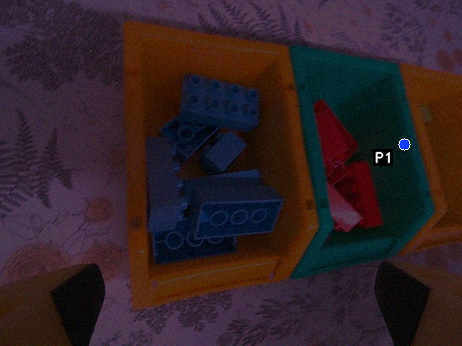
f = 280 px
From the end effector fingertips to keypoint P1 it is 8.8 inches.
